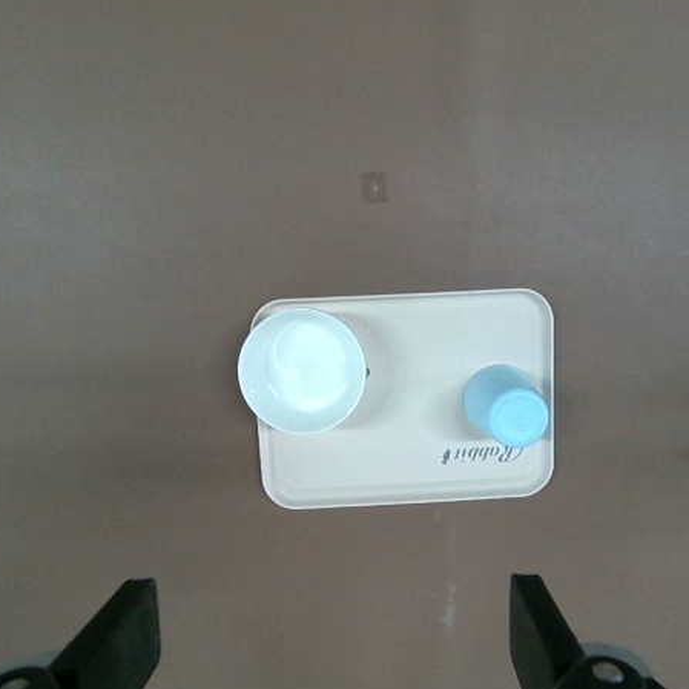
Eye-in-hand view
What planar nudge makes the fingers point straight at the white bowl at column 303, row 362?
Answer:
Left: 0.061 m / up: 0.024 m
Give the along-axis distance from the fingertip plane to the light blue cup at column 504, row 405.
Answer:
0.363 m
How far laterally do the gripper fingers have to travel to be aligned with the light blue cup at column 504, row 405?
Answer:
Right: 0.124 m
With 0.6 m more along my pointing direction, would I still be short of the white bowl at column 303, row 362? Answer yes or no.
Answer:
No
